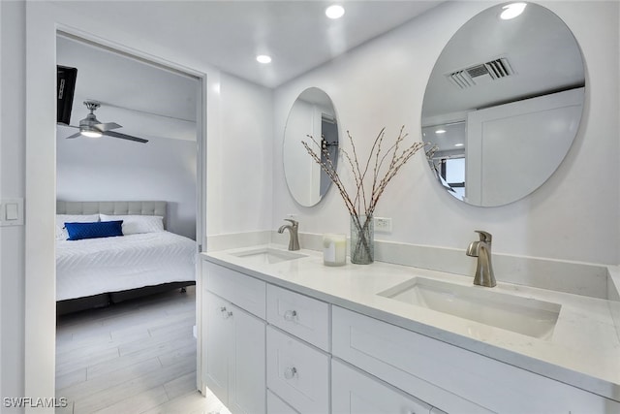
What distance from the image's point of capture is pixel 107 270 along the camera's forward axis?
3.10m

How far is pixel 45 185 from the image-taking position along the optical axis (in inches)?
52.6

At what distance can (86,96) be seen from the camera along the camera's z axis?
117 inches

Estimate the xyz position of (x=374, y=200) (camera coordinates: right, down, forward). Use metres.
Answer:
(0.37, -0.04, 1.61)

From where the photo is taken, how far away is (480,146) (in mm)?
1256

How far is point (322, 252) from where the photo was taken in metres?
1.89

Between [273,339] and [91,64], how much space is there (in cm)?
255

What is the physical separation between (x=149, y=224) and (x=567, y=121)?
5252 mm

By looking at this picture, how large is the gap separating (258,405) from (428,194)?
134 centimetres

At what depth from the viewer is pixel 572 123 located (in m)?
1.04

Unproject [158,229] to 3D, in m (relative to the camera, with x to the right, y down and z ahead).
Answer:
(-2.59, 0.38, 4.80)

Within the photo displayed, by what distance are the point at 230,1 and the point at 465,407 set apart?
1785 millimetres

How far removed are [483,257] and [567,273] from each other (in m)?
0.27

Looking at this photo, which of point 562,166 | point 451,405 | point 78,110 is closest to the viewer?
point 451,405

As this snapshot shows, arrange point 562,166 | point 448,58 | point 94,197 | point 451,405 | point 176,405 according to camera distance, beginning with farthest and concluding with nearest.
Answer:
point 94,197 > point 176,405 > point 448,58 > point 562,166 > point 451,405

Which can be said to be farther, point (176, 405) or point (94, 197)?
point (94, 197)

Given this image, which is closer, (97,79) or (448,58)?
(448,58)

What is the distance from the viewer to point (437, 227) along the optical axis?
1.38 m

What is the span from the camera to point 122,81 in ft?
8.55

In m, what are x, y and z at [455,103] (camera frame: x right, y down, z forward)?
(0.69, -0.49, 1.33)

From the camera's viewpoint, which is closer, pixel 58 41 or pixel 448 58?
pixel 448 58

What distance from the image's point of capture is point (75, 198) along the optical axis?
4594mm

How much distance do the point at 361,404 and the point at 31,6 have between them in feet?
7.13
